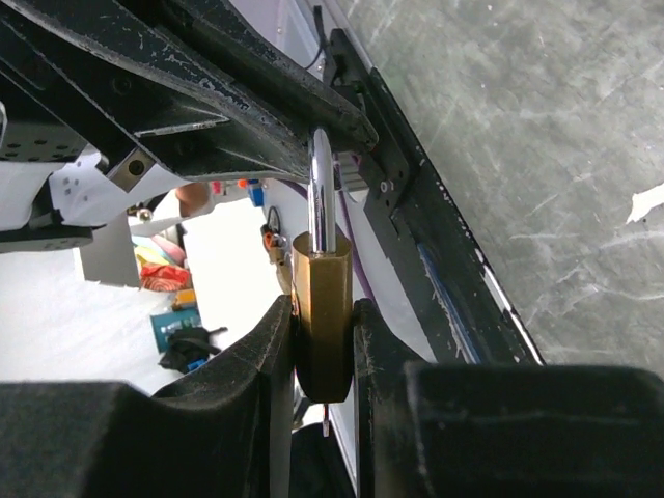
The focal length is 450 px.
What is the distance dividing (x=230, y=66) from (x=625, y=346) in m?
0.223

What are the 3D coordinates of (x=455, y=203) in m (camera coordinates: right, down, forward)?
(0.093, -0.034, 0.333)

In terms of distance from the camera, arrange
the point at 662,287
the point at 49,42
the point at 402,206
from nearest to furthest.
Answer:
the point at 49,42
the point at 662,287
the point at 402,206

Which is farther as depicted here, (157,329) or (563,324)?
(157,329)

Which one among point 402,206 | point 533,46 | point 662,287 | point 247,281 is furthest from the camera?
point 247,281

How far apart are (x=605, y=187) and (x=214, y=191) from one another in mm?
1392

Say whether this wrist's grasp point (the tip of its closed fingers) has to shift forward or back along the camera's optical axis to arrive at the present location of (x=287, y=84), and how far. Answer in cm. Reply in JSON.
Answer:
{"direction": "back", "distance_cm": 2.6}

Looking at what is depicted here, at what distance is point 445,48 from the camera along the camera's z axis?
31.1 centimetres

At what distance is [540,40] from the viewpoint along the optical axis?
0.235 metres

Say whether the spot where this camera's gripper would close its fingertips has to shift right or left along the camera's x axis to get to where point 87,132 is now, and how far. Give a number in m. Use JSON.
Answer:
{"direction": "left", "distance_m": 0.088}

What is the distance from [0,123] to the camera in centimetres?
23.1

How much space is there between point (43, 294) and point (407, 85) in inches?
123.60

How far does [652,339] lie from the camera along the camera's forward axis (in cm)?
20.6

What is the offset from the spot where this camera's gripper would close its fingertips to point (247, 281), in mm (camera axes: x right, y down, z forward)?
(-436, 151, 2203)

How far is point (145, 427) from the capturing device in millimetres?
37

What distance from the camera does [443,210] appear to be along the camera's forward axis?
34.9 centimetres

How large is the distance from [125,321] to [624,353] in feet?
9.803

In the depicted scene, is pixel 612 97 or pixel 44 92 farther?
pixel 612 97

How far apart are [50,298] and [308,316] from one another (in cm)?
325.1

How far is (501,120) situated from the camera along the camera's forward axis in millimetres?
272

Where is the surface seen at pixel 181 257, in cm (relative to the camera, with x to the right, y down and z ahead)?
(-98.7, 5.8, 298.4)

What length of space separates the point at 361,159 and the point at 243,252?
2.045 meters

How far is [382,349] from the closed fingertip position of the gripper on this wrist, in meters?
0.057

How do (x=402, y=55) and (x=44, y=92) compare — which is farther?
(x=402, y=55)

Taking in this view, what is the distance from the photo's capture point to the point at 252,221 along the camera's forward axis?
2.352m

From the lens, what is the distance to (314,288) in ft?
0.374

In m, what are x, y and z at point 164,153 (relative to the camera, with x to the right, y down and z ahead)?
(-0.062, -0.035, 0.168)
